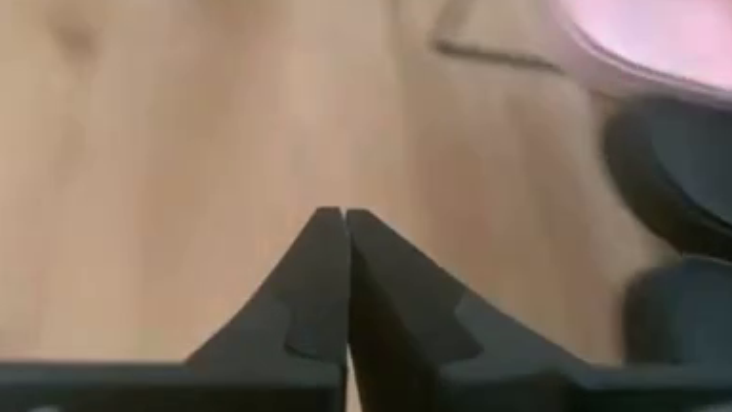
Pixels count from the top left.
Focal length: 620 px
[request] Is the point at (x=683, y=14) nearer to the camera than the point at (x=355, y=33), or the other way round?
[reply] The point at (x=683, y=14) is the nearer one.
[request] Tell me the distance from the camera to the point at (x=662, y=60). Measure in cm. A rough figure will do.
[reply] I'd say 32 centimetres.
[request] Quick one: depth of the point at (x=145, y=65), in cm? A rough figure will do.
[reply] Roughly 43 centimetres from the viewpoint.
[request] Compare the point at (x=366, y=298) with the point at (x=370, y=105): which one is closer to the camera?
[reply] The nearer one is the point at (x=366, y=298).
[request] From this vantage point, how far off is the point at (x=376, y=88), in cm? A rough figure will do.
[reply] 50 centimetres from the camera.
[request] How far is it from the point at (x=370, y=105) over to the point at (x=662, y=60), in cm? A rough figure will do.
[reply] My estimate is 22 centimetres.
